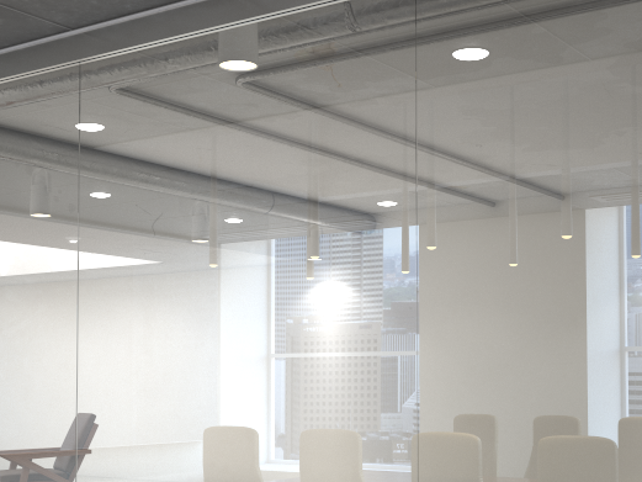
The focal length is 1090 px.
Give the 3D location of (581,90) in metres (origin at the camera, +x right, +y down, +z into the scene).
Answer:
(0.97, -0.56, 4.14)

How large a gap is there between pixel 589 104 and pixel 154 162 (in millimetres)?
2211

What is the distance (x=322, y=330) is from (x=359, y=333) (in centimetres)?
19

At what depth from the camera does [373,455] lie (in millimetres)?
4485

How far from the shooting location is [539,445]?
4.07 m

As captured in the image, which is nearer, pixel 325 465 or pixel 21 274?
pixel 325 465

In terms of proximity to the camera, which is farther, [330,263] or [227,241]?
[227,241]

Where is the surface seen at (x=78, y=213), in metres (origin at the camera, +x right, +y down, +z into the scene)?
(-1.25, -0.14, 5.66)

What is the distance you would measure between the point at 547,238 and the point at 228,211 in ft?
5.21

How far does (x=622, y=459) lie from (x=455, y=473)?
2.26 ft

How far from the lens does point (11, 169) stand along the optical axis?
5993 millimetres

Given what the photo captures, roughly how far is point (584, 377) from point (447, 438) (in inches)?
24.4

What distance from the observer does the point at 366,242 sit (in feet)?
15.2

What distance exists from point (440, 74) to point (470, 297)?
922 millimetres

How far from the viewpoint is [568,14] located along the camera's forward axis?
13.8 ft

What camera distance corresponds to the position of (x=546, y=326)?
4.11 metres

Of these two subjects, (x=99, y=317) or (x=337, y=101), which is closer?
(x=337, y=101)

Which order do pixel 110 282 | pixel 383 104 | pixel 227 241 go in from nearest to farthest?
pixel 383 104, pixel 227 241, pixel 110 282

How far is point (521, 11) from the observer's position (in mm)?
4322

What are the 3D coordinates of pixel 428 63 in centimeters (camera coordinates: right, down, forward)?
(44, -72, 454)

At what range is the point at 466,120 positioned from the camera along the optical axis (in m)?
4.41

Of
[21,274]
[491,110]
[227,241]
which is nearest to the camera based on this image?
[491,110]

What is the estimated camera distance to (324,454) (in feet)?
15.2
